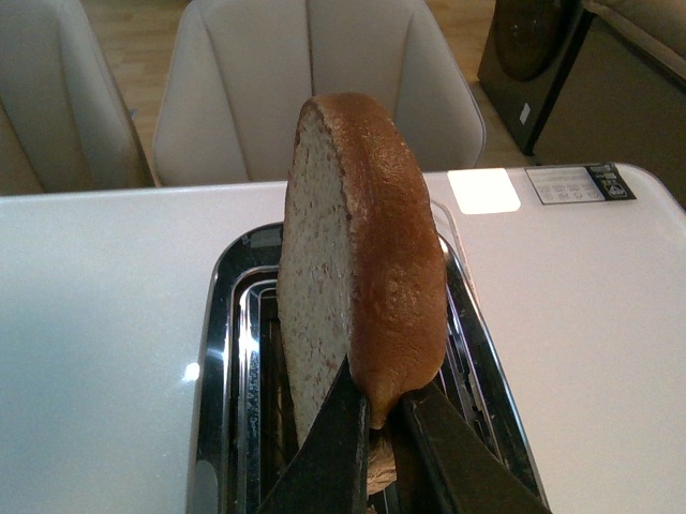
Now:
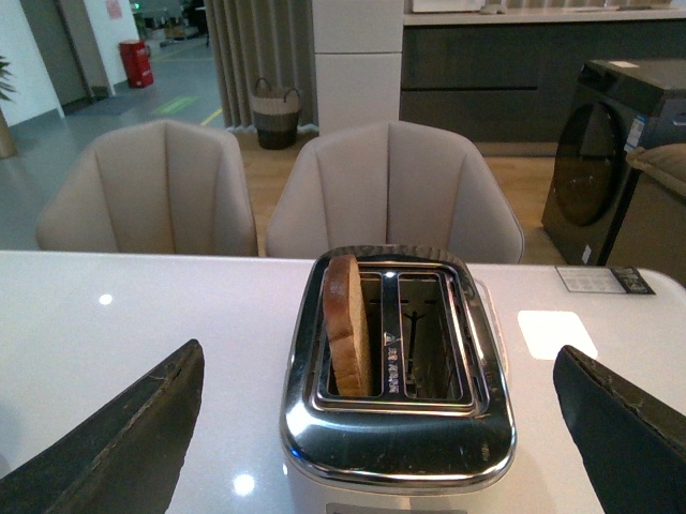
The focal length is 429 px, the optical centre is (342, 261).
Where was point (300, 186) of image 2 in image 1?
[189, 75]
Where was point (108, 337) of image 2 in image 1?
out of view
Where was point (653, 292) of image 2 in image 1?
[633, 196]
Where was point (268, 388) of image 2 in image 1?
[184, 399]
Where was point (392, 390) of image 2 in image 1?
out of view
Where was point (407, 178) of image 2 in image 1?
[337, 52]
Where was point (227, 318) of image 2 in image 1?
[114, 292]
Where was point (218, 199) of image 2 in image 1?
[72, 98]
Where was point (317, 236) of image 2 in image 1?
[224, 143]
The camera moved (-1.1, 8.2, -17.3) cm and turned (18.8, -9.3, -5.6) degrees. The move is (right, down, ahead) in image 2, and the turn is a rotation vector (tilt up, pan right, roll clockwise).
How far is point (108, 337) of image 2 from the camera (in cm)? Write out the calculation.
Same point in image 1: out of view, so can't triangulate
Estimated depth ≈ 60.8 cm
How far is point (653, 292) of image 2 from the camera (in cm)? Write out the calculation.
Same point in image 1: (633, 196)
Lens distortion: small
With the camera's turn undone = (633, 196) rotated by (-18.8, 9.3, 5.6) degrees = (753, 376)
Disparity in x = 753 - 653 = 100 px
Pixels from centre = 753 - 342 = 411 px
Depth = (focal length × move right - pixels from centre × move ahead) / disparity = (429 × (-1.1) - 411 × (-17.3)) / 100 = (-471.9 - (-7110.3)) / 100 = 6638.4 / 100 = 66.4 cm
